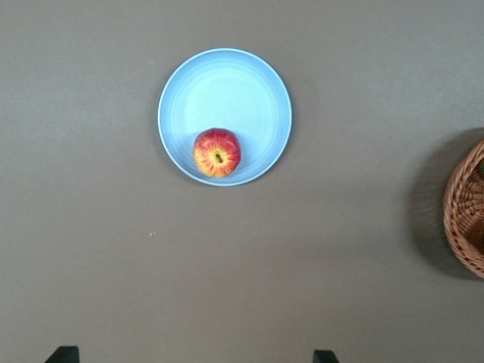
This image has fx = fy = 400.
> What would you say the width of the apple is, in centimeters?
approximately 6.7 centimeters
> Can you tell how far the blue plate is from the camera, in centimeters?
approximately 59.4 centimeters
> Edge to edge, how wide is the blue plate, in centimeters?
approximately 19.8 centimeters
